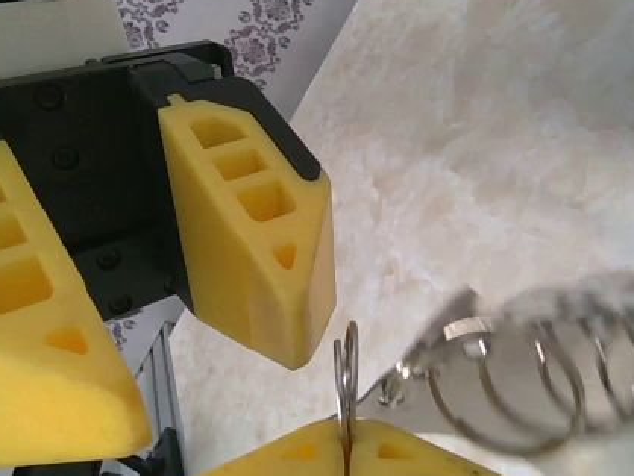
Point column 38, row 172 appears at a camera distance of 14.4 cm.
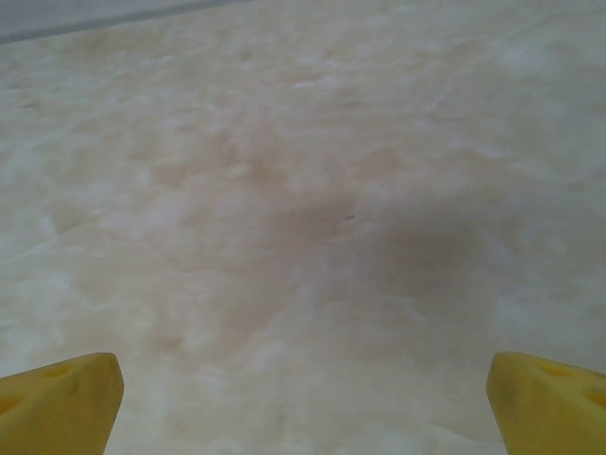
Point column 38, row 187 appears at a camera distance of 31.8 cm.
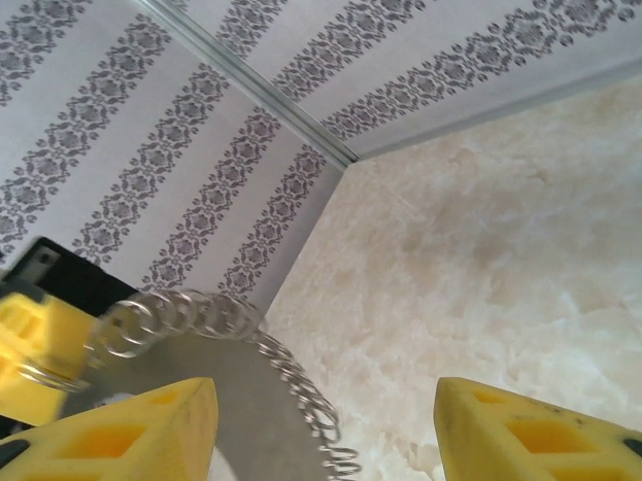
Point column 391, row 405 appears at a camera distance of 42.6 cm.
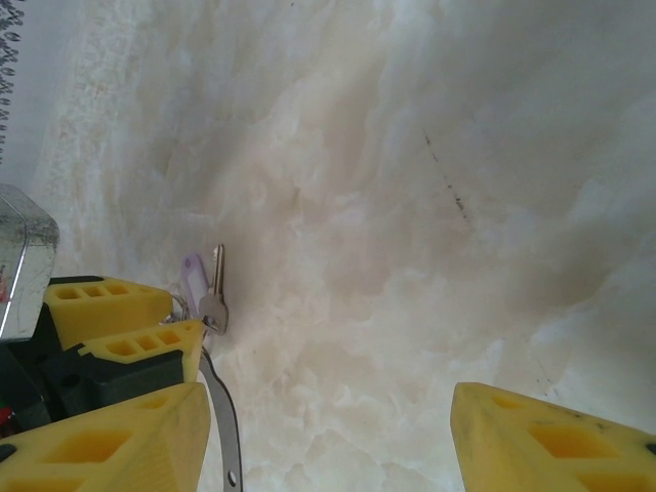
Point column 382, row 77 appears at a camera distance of 14.5 cm.
